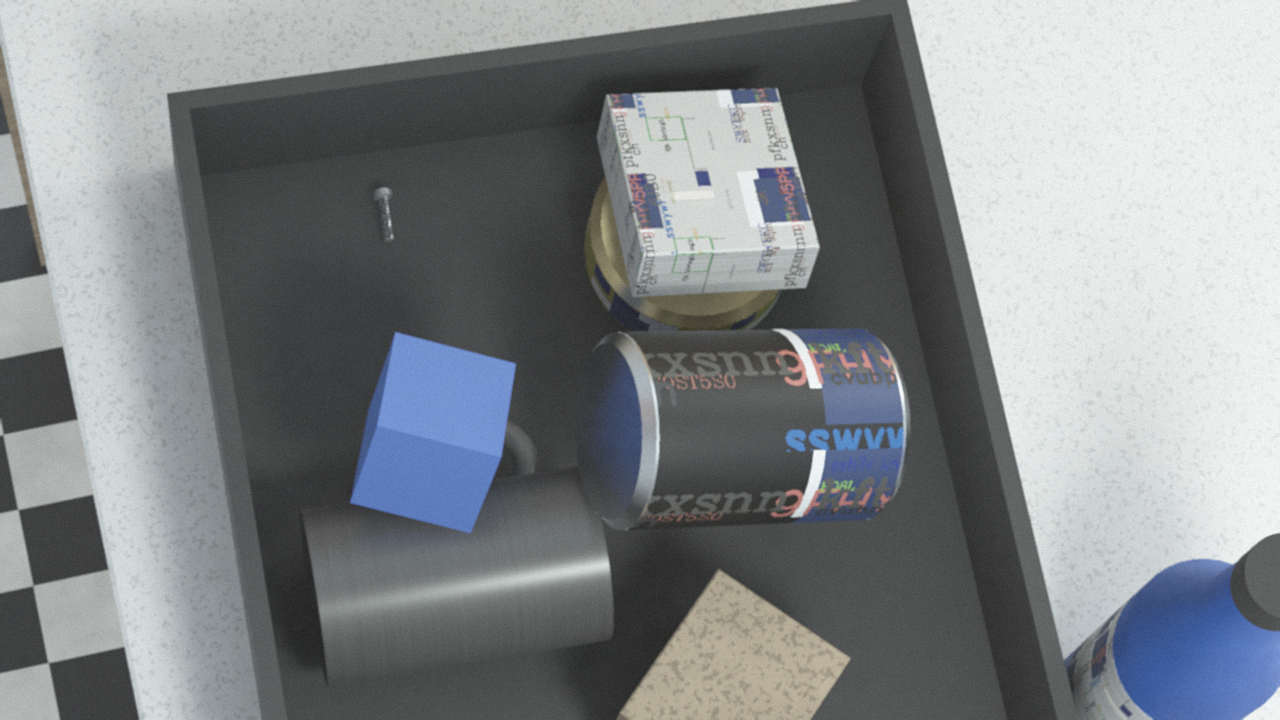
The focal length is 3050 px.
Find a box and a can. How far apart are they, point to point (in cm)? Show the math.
Box: pixel (706, 192), depth ~ 119.8 cm
Can: pixel (740, 427), depth ~ 112.0 cm
Gap in the image plane ~ 9.1 cm
Depth gap = 119.8 - 112.0 = 7.8 cm
Total distance = sqrt(gap in the image plane**2 + depth gap**2) = sqrt(9.1**2 + 7.8**2) = 12.0 cm
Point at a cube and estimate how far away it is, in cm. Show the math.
Location: (433, 433)
Opposite edges: (413, 518), (456, 348)
Span in pixels = sqrt((456 - 413)**2 + (518 - 348)**2) = 175 px
Real span ~ 6.6 cm
Depth = focal length * real span / span in pixels = 3050 * 6.6 / 175 = 115.0 cm
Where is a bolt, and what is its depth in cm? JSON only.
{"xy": [384, 211], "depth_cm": 125.8}
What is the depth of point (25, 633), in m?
1.99
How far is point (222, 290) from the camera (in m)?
1.25
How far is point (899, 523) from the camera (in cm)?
124.5
